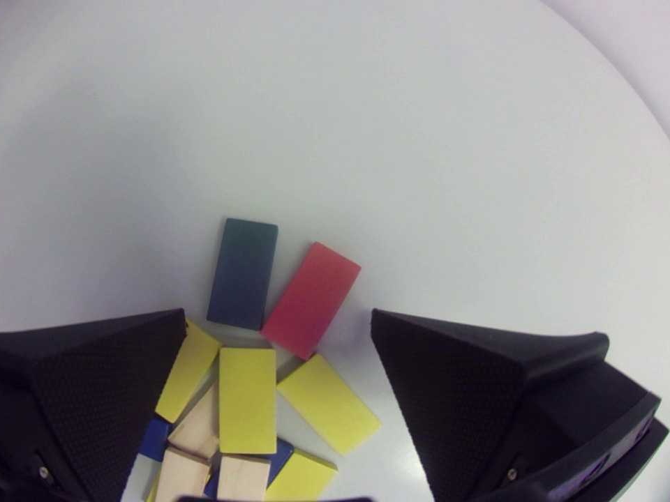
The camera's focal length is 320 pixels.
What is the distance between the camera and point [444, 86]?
15.4 centimetres.
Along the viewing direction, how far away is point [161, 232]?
12.3 centimetres.
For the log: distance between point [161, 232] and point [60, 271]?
6.2 centimetres.
